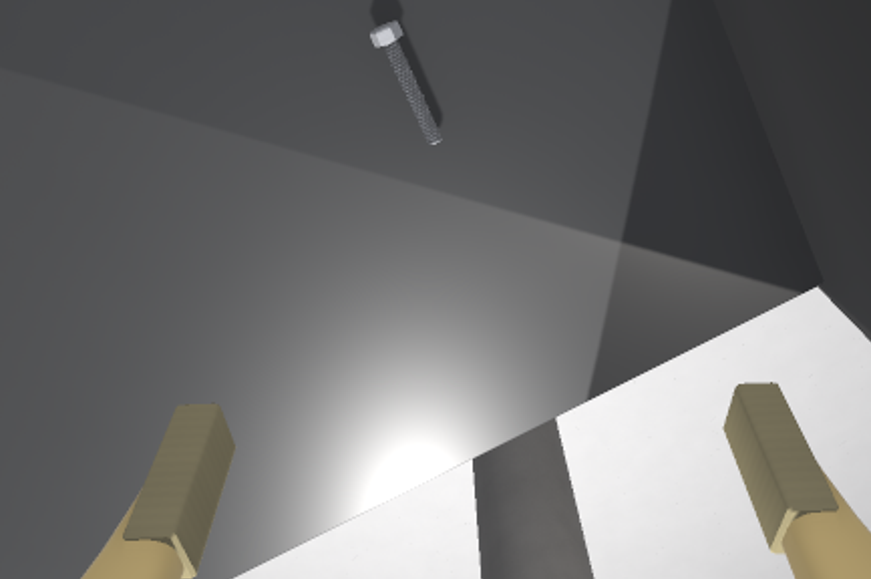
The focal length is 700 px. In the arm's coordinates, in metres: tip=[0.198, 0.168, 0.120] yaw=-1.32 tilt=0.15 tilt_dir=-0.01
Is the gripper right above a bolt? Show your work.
Bolt: at (407, 77)
Going straight down, the gripper lands at: (451, 115)
Gap right in the picture ≈ -0.015 m
Gap up in the picture ≈ 0.016 m
Picture right, in the arm's axes = (cos(yaw), sin(yaw)) = (cos(-1.32), sin(-1.32)) = (0.248, -0.969)
Picture up, in the arm's axes = (-sin(yaw), cos(yaw)) = (0.969, 0.248)
Move = gap right × picture right + gap up × picture up = -0.015 × (0.248, -0.969) + 0.016 × (0.969, 0.248) = (0.012, 0.019) m
New position = tip + move = (0.198, 0.168) + (0.012, 0.019) = (0.210, 0.187) m
Length of the move = √(0.012² + 0.019²) = 0.022 m
Lined up (within 0.02 m)? 0.022 ≥ 0.02, so no
